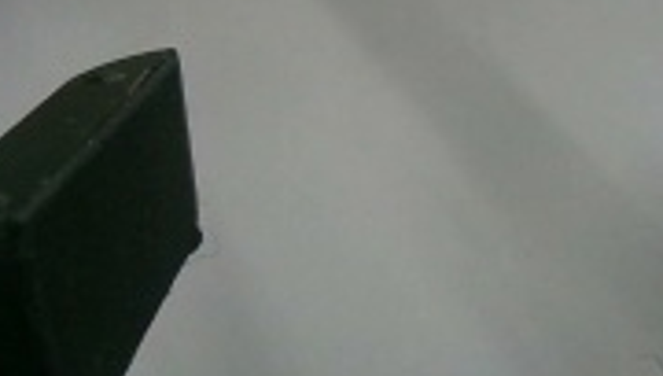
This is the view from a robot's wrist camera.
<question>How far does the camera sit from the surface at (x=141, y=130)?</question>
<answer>The depth is 8.9 centimetres.</answer>
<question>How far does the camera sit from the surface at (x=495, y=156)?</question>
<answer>Maybe 14.7 centimetres.</answer>
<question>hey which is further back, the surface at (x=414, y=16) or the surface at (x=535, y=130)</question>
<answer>The surface at (x=414, y=16) is more distant.</answer>
